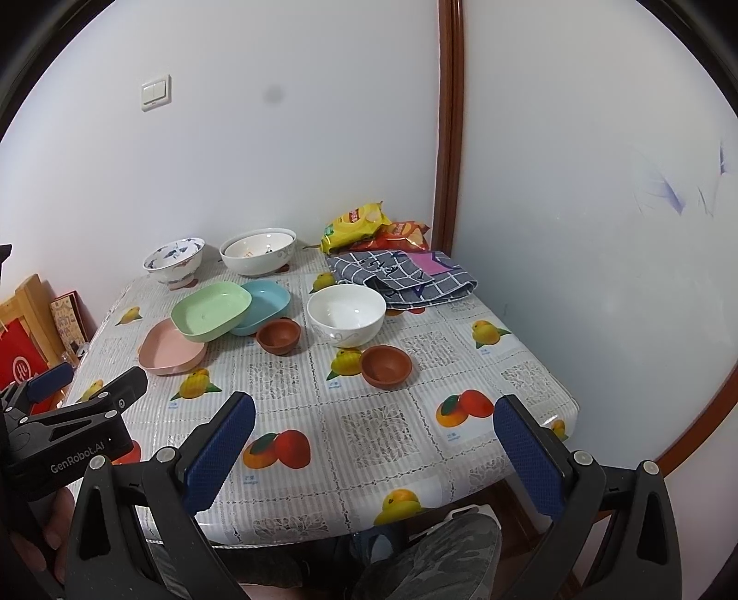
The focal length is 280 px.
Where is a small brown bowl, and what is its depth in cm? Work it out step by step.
Position in the image: (385, 365)
Opposite edges: (360, 367), (412, 367)
Span in the image = 412 − 360 = 52 px
True span ≈ 7.1 cm
Distance = focal length × true span ÷ span in the image = 280 × 7.1 ÷ 52 = 38.2 cm
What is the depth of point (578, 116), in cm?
31.7
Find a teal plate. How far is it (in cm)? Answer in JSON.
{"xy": [270, 298], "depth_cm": 53.6}
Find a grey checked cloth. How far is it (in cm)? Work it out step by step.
Position in the image: (416, 280)
Opposite edges: (336, 280), (475, 280)
Span in the image = 475 − 336 = 139 px
True span ≈ 27.7 cm
Distance = focal length × true span ÷ span in the image = 280 × 27.7 ÷ 139 = 55.8 cm
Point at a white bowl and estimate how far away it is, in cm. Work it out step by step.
Position in the image: (347, 313)
Opposite edges: (310, 317), (384, 313)
Span in the image = √((384 − 310)² + (317 − 313)²) = 74 px
True span ≈ 11.7 cm
Distance = focal length × true span ÷ span in the image = 280 × 11.7 ÷ 74 = 44.3 cm
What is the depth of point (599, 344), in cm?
40.4
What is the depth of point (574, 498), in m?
0.047
